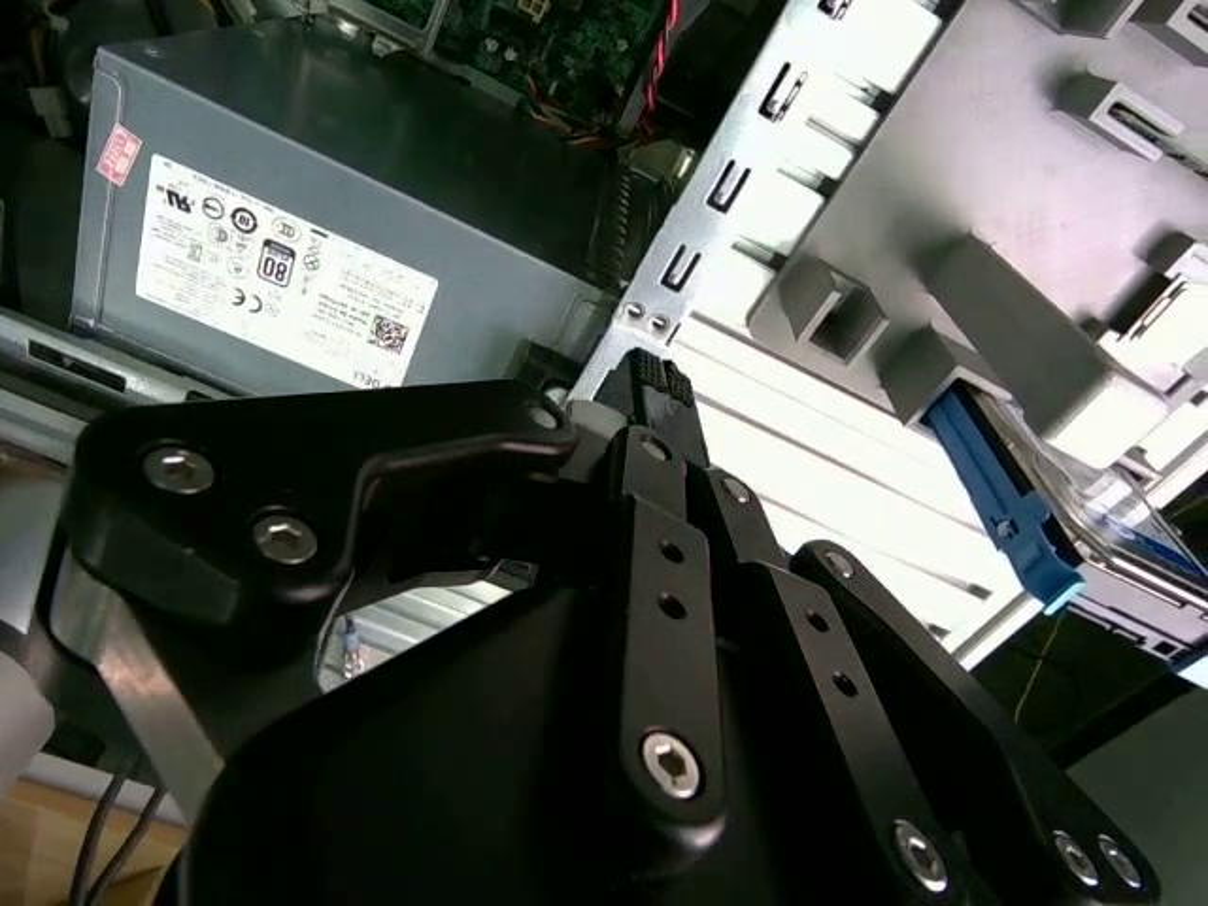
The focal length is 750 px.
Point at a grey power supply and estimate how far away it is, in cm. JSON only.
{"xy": [316, 216], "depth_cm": 19.4}
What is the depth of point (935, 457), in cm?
41.1
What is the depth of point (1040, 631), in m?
1.573
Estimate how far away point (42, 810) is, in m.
0.843
